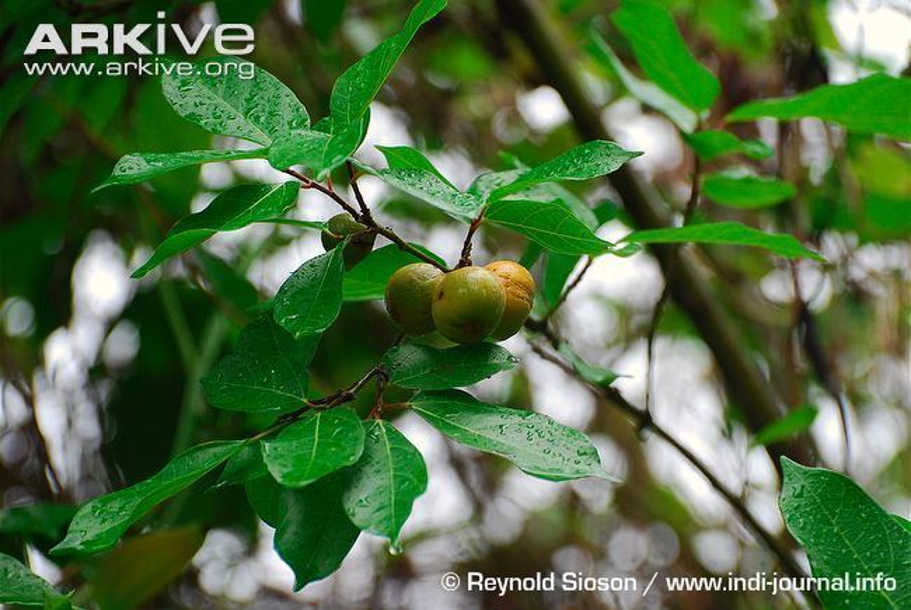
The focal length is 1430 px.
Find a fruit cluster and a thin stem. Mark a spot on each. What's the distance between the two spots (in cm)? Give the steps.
Fruit cluster: pixel (461, 300), depth ≈ 43.1 cm
Thin stem: pixel (683, 450), depth ≈ 57.7 cm
Offset in the image plane ≈ 10.8 cm
Depth offset = 57.7 − 43.1 = 14.6 cm
Distance = √(offset in the image plane² + depth offset²) = √(10.8² + 14.6²) = 18.2 cm
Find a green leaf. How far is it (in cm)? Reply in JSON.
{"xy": [512, 435], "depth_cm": 42.5}
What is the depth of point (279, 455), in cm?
40.0
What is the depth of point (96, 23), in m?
0.681
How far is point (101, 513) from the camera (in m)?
0.419
